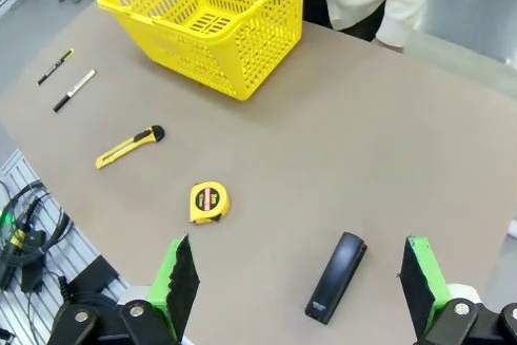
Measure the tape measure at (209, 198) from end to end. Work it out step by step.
True size ~ 6.2 cm
Opposite edges: (209, 181), (209, 222)
Size in the image = 222 - 181 = 41 px
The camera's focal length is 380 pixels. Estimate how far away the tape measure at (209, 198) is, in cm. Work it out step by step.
Depth = focal length * true size / size in the image = 380 * 6.2 / 41 = 57.5 cm
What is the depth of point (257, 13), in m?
0.55
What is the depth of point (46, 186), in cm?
63.7
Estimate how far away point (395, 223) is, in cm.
50.6
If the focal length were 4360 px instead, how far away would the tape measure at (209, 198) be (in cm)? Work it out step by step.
Depth = focal length * true size / size in the image = 4360 * 6.2 / 41 = 659.3 cm
